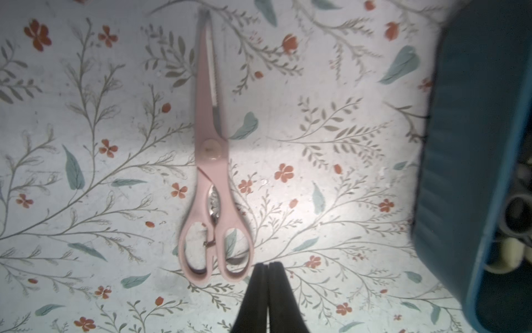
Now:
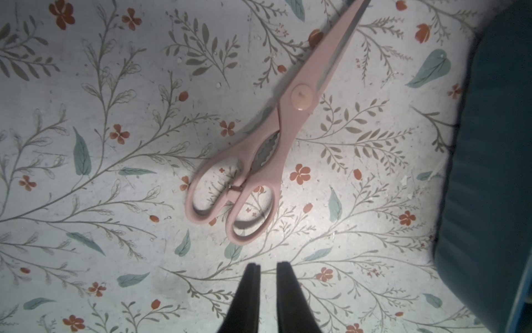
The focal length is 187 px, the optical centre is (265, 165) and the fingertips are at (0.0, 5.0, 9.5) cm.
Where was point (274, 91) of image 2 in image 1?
[254, 96]
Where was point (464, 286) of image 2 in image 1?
[436, 264]
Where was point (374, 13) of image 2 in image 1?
[344, 14]
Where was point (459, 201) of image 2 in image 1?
[432, 189]
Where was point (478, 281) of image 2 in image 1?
[446, 259]
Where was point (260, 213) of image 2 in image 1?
[249, 211]
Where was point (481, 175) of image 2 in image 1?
[447, 164]
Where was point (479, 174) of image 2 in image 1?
[446, 164]
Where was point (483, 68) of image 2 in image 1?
[447, 64]
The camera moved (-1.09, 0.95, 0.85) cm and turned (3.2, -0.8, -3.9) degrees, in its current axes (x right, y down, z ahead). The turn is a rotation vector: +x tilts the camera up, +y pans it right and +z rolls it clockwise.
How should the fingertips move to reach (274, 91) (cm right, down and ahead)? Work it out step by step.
Match in image 1: (254, 96)
Lens distortion: small
Without the rotation = (254, 96) rotated by (-3.2, 0.8, 3.9) degrees = (261, 107)
Parallax in y = 107 - 91 = 16 px
Pixels from centre = 107 - 165 = -58 px
Depth = (focal length * move down - pixels from centre * move ahead) / parallax = (187 * 0.95 - (-58) * 0.85) / 16 = (177.65 - (-49.3)) / 16 = 226.95 / 16 = 14.2 cm
Right of the camera ~ 0.7 cm
Down from the camera ~ -5.3 cm
From the fingertips = (right, down, depth) - fingertips = (0.7, -5.3, 14.2) - (0.0, 5.0, 9.5) = (0.7, -10.3, 4.7) cm
Between the fingers? no
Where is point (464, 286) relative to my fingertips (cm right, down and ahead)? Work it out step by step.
Match in image 1: (436, 264)
Lens distortion: small
Without the rotation = (436, 264) rotated by (-3.2, 0.8, 3.9) degrees = (439, 291)
Parallax in x = 439 - 464 = -25 px
Pixels from centre = 439 - 265 = 174 px
Depth = (focal length * move right - pixels from centre * move ahead) / parallax = (187 * (-1.09) - 174 * 0.85) / (-25) = (-203.83 - 147.9) / (-25) = -351.73 / (-25) = 14.1 cm
Right of the camera ~ 15.1 cm
Down from the camera ~ 8.6 cm
From the fingertips = (right, down, depth) - fingertips = (15.1, 8.6, 14.1) - (0.0, 5.0, 9.5) = (15.1, 3.6, 4.6) cm
Between the fingers? no
